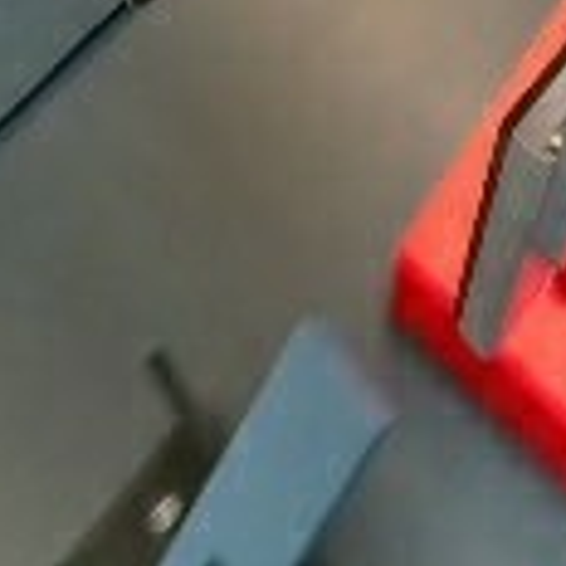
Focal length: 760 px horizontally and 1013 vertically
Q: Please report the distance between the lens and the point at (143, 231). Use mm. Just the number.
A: 395
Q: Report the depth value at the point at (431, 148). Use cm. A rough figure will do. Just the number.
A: 40
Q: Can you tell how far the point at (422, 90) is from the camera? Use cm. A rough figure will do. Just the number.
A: 41
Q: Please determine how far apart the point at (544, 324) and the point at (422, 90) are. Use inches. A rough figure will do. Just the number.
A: 5
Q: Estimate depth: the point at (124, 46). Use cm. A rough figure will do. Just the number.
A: 43
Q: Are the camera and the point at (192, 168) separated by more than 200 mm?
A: Yep
